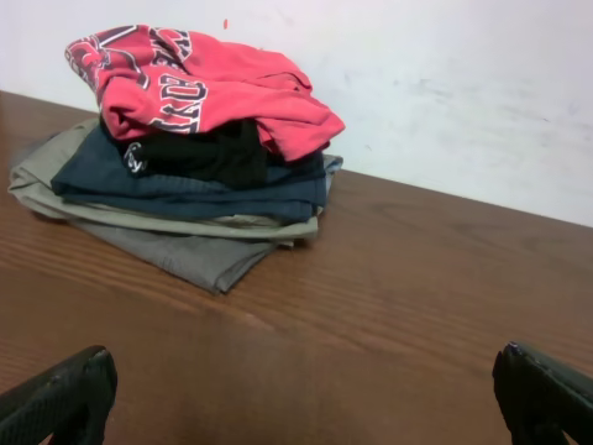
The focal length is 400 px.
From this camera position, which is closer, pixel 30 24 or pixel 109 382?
pixel 109 382

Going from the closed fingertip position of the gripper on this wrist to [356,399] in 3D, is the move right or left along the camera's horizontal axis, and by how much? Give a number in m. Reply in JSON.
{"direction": "right", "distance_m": 0.040}

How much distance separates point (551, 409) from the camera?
7.5 centimetres

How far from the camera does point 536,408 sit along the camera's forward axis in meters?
0.080

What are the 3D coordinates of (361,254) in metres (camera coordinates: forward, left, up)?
(0.428, -0.070, -0.034)

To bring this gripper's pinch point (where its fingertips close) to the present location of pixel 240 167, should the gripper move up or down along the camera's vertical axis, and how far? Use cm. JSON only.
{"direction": "up", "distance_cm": 8.3}

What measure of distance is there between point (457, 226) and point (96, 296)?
42.4 cm

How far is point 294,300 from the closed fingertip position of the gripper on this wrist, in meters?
0.257

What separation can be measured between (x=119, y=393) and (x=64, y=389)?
0.201 meters

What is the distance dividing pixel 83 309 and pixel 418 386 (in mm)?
256

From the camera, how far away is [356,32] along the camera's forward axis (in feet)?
1.677

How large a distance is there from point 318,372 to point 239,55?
0.335 m

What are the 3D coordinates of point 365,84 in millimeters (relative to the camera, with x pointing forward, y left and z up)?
(542, -93, 187)

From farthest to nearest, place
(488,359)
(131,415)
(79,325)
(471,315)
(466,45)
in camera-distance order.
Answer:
(466,45) > (471,315) > (488,359) > (79,325) > (131,415)

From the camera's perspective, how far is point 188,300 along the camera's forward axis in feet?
1.076

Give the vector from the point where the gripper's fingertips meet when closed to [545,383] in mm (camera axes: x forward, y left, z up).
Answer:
(-19, -47, 3)

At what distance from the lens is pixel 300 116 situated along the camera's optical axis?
37.3 centimetres

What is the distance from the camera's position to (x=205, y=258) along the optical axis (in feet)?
1.115

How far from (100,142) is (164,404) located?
0.759 ft

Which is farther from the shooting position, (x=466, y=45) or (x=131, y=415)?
(x=466, y=45)

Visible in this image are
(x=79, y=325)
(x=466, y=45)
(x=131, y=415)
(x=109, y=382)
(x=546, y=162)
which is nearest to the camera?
(x=109, y=382)

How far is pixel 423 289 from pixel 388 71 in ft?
0.978

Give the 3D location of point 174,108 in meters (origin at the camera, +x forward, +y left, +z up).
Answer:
(0.349, 0.105, 0.099)

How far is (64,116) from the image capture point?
59.3 centimetres

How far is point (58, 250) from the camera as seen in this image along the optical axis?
35.2cm

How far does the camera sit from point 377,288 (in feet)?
1.263

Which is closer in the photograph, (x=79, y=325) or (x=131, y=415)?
(x=131, y=415)
